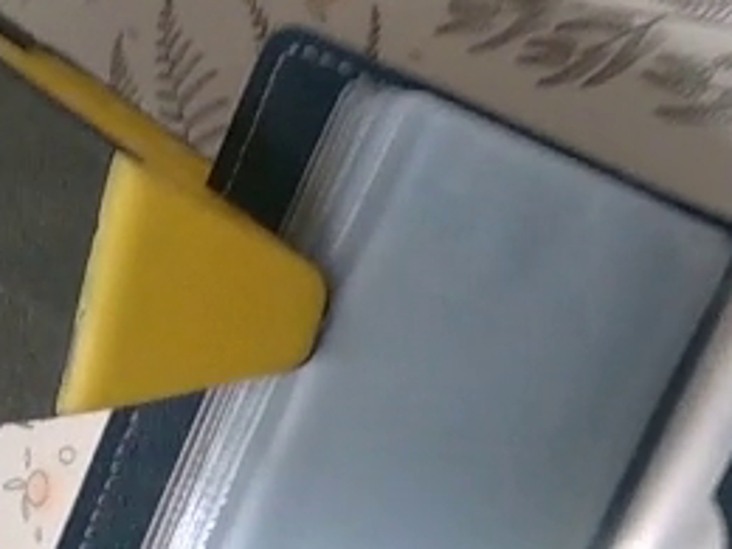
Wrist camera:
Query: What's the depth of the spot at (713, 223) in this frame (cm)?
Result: approximately 17.9 centimetres
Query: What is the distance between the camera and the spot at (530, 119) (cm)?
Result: approximately 21.1 centimetres
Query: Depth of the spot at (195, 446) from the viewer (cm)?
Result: approximately 16.2 centimetres
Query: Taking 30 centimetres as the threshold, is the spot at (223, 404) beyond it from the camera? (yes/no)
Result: no
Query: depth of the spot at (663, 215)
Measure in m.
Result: approximately 0.169 metres
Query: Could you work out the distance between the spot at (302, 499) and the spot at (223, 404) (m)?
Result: approximately 0.018 metres
